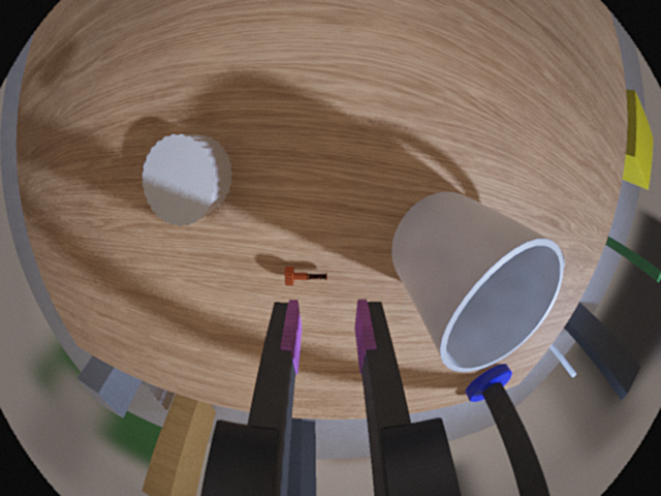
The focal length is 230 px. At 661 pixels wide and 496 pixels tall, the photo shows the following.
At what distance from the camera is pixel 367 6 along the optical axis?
9.1cm

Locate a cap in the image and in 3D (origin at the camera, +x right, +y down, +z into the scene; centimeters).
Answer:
(186,178), at (-8.5, -4.1, 11.2)

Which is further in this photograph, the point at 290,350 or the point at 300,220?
the point at 300,220

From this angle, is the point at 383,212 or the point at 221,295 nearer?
the point at 383,212

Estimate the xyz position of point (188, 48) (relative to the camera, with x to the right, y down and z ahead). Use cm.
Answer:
(-10.2, -14.3, 9.5)

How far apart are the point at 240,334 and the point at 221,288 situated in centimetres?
5.5

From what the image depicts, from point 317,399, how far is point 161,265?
25.0 cm

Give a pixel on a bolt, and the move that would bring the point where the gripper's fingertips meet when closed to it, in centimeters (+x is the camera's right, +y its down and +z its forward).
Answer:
(301, 276), offset (-2.0, -1.5, 4.6)

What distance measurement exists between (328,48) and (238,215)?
131 mm

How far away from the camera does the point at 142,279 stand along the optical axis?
0.565 feet

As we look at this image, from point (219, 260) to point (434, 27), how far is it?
244 mm

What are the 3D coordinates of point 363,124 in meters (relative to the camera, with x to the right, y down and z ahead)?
(0.021, -0.079, 0.130)

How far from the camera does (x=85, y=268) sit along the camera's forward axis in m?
0.164

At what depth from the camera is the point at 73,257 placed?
0.157 metres

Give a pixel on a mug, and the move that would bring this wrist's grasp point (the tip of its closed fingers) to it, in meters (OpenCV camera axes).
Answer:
(455, 265), offset (0.057, -0.028, -0.026)

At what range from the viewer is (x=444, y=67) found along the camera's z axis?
0.362 ft

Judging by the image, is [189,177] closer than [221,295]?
Yes

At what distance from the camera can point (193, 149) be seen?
0.105 metres

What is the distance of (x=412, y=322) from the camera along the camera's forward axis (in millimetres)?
203

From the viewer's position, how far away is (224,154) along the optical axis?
129 millimetres
